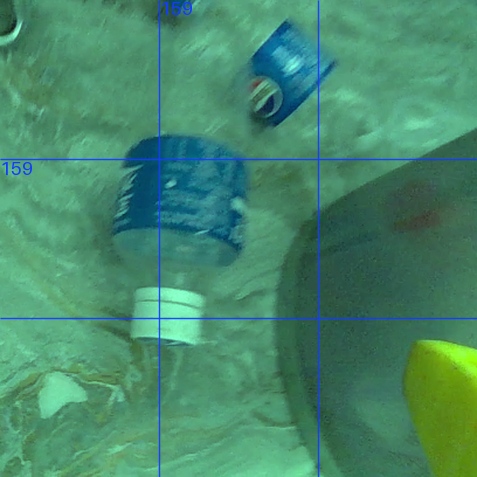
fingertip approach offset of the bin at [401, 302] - 104 mm
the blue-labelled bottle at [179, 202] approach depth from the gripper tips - 106 mm
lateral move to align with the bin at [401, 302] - Right 105 mm
